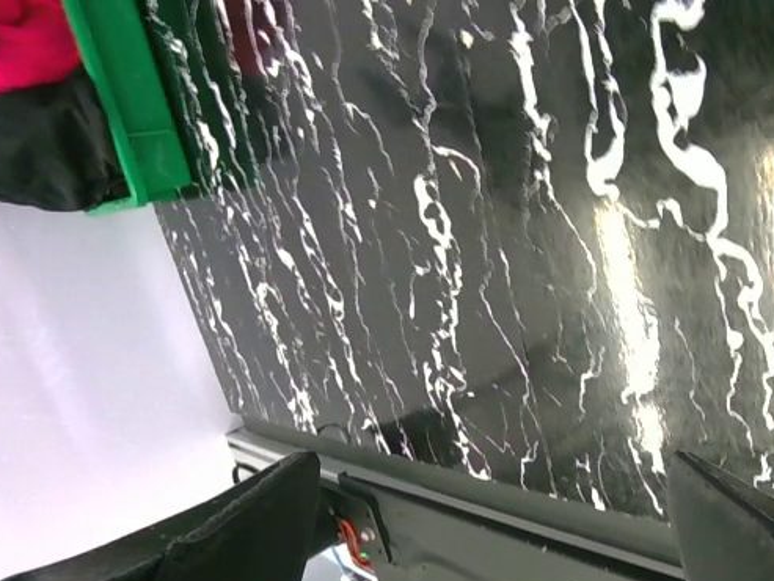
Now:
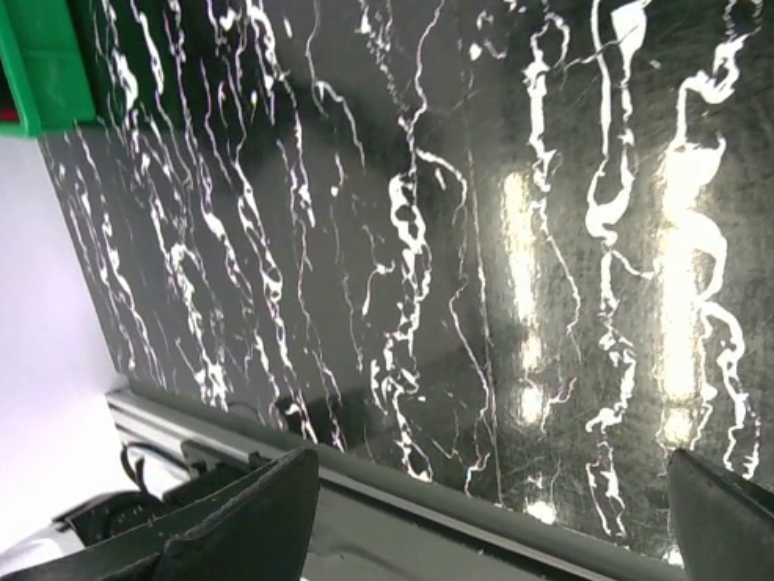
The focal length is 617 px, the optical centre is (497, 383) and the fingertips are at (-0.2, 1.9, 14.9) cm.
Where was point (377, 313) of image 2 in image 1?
[422, 314]
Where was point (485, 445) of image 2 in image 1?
[533, 433]
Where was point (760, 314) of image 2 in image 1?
[773, 242]
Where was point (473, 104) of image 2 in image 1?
[473, 89]
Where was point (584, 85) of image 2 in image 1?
[566, 44]
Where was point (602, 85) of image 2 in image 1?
[580, 38]
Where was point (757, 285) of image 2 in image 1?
[764, 209]
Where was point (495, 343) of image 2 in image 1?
[526, 325]
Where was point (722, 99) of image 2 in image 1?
[696, 21]
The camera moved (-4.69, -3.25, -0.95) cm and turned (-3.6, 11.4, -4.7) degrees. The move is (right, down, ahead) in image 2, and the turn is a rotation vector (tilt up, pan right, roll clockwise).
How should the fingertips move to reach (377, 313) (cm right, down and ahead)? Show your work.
In image 1: (422, 314)
Lens distortion: small
Without the rotation = (422, 314) rotated by (3.6, -11.4, 4.7) degrees = (299, 259)
Disparity in x = 299 - 377 = -78 px
Pixels from centre = 299 - 497 = -198 px
Depth = (focal length * move right - pixels from centre * move ahead) / disparity = (617 * (-4.69) - (-198) * (-0.95)) / (-78) = (-2893.73 - 188.1) / (-78) = -3081.83 / (-78) = 39.5 cm
Right of the camera = (x - centre x) * depth / focal length = (377 - 497) * 39.5 / 617 = -7.7 cm
Down from the camera = (y - centre y) * depth / focal length = (313 - 383) * 39.5 / 617 = -4.5 cm
Offset = (right, down, depth) - fingertips = (-7.7, -4.5, 39.5) - (-0.2, 1.9, 14.9) = (-7.5, -6.4, 24.6) cm
Between the fingers? no
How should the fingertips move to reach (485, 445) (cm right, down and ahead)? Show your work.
In image 1: (533, 433)
Lens distortion: small
Without the rotation = (533, 433) rotated by (3.6, -11.4, 4.7) degrees = (407, 392)
Disparity in x = 407 - 485 = -78 px
Pixels from centre = 407 - 497 = -90 px
Depth = (focal length * move right - pixels from centre * move ahead) / disparity = (617 * (-4.69) - (-90) * (-0.95)) / (-78) = (-2893.73 - 85.5) / (-78) = -2979.23 / (-78) = 38.2 cm
Right of the camera = (x - centre x) * depth / focal length = (485 - 497) * 38.2 / 617 = -0.7 cm
Down from the camera = (y - centre y) * depth / focal length = (445 - 383) * 38.2 / 617 = 3.8 cm
Offset = (right, down, depth) - fingertips = (-0.7, 3.8, 38.2) - (-0.2, 1.9, 14.9) = (-0.5, 1.9, 23.3) cm
Between the fingers? no
